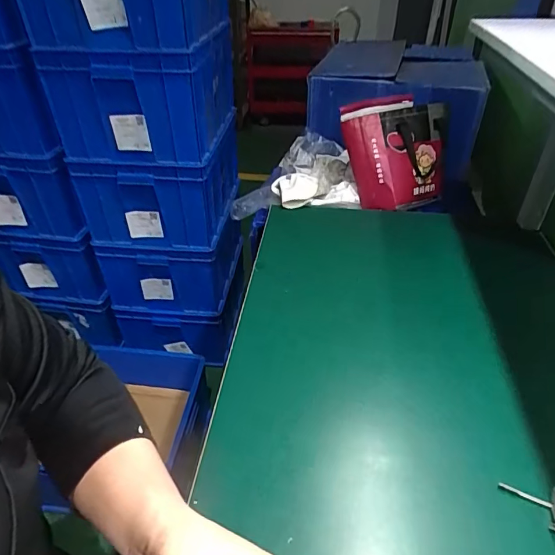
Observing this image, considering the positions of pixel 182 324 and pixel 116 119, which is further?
pixel 182 324

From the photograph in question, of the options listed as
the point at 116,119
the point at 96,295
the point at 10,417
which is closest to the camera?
the point at 10,417

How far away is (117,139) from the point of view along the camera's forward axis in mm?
1158

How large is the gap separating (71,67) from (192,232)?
526 mm

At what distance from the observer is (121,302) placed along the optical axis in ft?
5.01

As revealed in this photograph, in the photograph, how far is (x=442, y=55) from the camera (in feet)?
4.47

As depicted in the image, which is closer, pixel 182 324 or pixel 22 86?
pixel 22 86

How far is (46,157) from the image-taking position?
1.22 meters

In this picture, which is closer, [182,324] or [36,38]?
[36,38]

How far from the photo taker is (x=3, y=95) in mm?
1118

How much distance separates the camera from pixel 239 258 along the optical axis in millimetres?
2039

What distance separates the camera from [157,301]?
1501 millimetres

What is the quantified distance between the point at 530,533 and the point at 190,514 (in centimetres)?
39.4

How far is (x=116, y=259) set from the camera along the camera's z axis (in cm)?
141.3

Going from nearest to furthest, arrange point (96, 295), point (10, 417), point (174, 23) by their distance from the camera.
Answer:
1. point (10, 417)
2. point (174, 23)
3. point (96, 295)

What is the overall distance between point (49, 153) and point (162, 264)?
449mm

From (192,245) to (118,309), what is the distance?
17.17 inches

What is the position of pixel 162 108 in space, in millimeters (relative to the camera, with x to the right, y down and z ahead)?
(-298, -439, 1107)

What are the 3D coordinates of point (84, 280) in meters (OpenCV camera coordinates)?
(-0.675, 0.009, 1.489)

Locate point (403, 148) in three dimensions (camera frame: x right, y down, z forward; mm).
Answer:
(294, -302, 996)

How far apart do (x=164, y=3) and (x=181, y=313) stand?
94.4 cm

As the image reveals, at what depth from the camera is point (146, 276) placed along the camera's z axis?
1.43 meters

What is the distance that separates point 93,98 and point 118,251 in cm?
48.2
